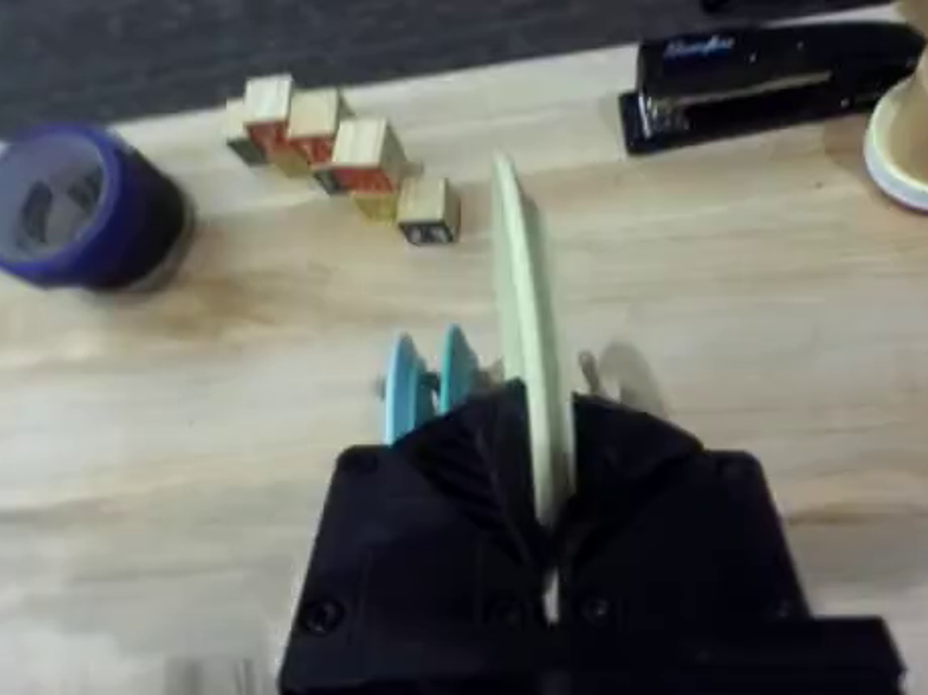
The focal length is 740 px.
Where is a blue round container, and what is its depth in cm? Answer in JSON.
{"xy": [73, 207], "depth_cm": 50.6}
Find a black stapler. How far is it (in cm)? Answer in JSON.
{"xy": [757, 81], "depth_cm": 42.0}
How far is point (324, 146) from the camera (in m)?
0.439
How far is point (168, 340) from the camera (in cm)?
47.1
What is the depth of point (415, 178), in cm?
44.8
